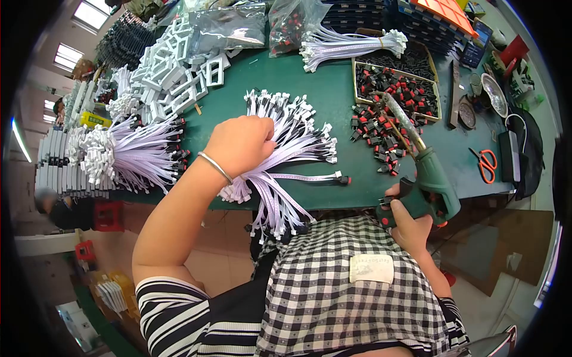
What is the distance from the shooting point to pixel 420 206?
0.188m

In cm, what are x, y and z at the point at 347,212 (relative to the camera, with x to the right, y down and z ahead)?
(12.4, 6.9, 36.2)

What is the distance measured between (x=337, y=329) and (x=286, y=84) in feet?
1.311

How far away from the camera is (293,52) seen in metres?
0.328

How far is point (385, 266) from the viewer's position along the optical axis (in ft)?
0.599

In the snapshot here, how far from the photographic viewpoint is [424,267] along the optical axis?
209 mm

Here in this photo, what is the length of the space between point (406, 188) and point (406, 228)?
5.5cm

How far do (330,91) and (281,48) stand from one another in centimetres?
14.6

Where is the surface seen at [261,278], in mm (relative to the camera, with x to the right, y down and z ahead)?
(-31, 115, 190)

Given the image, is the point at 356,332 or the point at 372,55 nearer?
the point at 356,332

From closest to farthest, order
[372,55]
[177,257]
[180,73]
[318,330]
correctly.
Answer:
[318,330] < [177,257] < [372,55] < [180,73]

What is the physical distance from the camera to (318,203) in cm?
31.2

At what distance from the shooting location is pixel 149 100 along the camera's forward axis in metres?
0.342

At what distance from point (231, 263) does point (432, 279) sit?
4.083 feet

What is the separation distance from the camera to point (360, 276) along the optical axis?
0.174 m

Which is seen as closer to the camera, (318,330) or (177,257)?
(318,330)

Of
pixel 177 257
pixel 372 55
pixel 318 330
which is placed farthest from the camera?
pixel 372 55

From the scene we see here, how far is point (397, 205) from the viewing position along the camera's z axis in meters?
0.215

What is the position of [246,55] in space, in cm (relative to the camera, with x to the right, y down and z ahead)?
(-9.8, -29.5, 35.3)

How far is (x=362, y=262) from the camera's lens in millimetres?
191

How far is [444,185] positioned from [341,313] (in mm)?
178

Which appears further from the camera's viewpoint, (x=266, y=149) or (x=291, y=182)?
(x=291, y=182)

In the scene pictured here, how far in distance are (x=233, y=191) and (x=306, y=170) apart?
0.422ft
